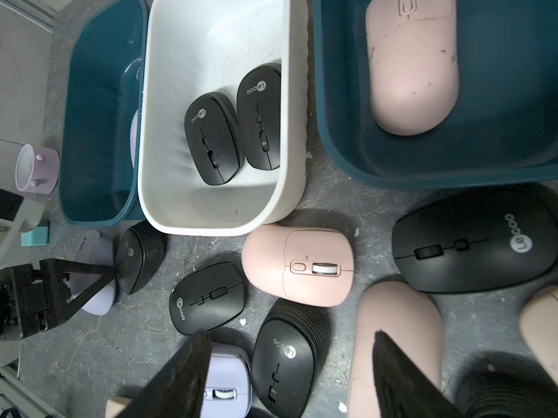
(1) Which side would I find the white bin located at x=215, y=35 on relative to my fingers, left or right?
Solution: left
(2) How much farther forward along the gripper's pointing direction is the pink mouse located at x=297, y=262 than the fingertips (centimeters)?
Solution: 8.5 cm
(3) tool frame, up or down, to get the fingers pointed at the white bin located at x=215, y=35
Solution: up
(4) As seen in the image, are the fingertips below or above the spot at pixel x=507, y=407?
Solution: above
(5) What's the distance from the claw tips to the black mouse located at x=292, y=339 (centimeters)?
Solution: 10.4 cm
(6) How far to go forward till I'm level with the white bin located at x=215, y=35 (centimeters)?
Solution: 27.1 cm
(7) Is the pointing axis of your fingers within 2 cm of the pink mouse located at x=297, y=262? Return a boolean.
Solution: false
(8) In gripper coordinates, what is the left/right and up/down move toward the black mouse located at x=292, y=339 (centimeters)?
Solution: left: 0.2 cm and down: 8.3 cm
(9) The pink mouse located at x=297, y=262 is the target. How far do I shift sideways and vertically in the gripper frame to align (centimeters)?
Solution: right: 0.2 cm and down: 3.2 cm
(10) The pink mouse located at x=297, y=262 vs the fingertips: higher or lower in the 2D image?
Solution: higher
